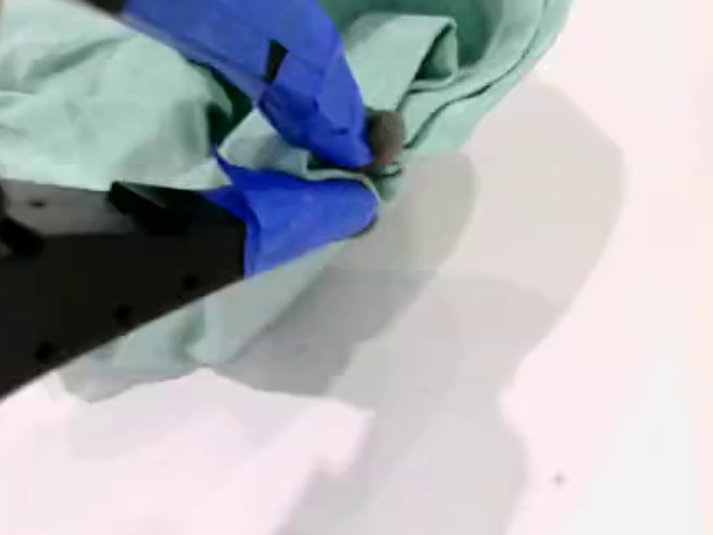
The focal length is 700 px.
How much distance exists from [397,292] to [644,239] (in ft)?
0.21

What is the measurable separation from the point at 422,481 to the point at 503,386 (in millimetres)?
32

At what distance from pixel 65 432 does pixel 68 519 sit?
0.089 feet

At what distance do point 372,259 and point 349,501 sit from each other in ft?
0.22

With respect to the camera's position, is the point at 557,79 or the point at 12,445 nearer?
the point at 557,79

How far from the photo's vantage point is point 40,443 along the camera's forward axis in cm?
24.7

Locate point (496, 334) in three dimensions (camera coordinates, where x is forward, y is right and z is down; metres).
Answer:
(0.170, 0.034, 0.018)

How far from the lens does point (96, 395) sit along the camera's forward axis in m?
0.24

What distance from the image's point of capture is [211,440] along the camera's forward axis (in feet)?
0.70

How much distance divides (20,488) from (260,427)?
92mm

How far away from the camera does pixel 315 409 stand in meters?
0.20

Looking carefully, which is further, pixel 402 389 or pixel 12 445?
pixel 12 445

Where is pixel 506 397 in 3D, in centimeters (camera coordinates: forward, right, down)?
(16.7, 3.5, 3.3)

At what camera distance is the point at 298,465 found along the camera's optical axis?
0.640 ft

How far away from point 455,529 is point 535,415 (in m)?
0.03

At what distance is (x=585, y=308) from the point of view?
15.9 centimetres

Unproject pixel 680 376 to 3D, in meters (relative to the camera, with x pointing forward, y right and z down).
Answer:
(0.146, 0.068, 0.025)

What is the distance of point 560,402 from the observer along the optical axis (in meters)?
0.16

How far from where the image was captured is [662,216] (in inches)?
5.99

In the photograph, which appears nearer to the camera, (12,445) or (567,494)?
(567,494)

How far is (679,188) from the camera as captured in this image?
151 mm
